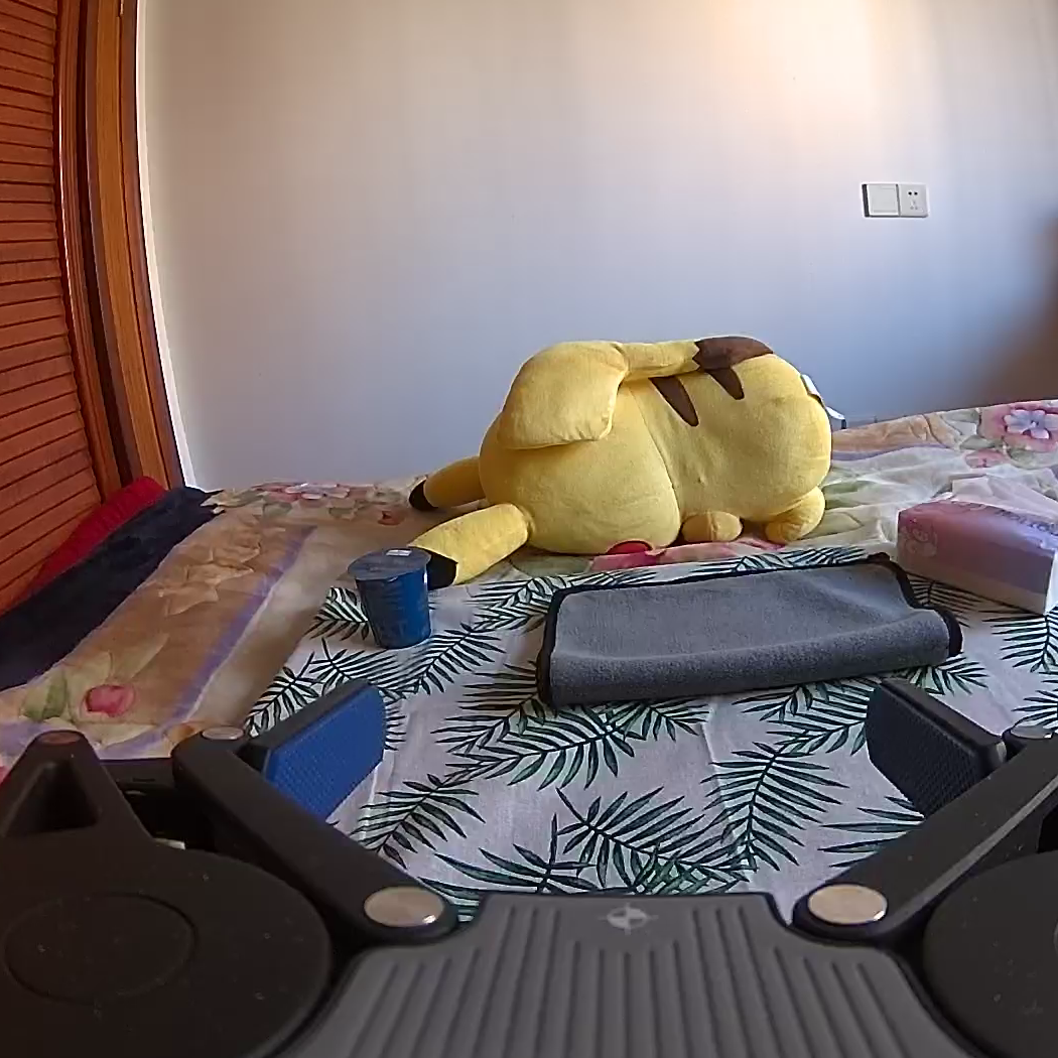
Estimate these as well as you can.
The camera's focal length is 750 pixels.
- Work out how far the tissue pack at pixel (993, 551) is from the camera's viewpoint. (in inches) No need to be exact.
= 22
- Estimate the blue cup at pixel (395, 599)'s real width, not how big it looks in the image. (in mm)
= 57
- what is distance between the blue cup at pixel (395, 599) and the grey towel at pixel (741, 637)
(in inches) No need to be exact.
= 10
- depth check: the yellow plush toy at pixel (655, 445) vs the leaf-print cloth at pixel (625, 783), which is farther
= yellow plush toy
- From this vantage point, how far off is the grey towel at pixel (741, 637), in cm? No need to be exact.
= 53
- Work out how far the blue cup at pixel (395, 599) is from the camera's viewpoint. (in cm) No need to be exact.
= 56
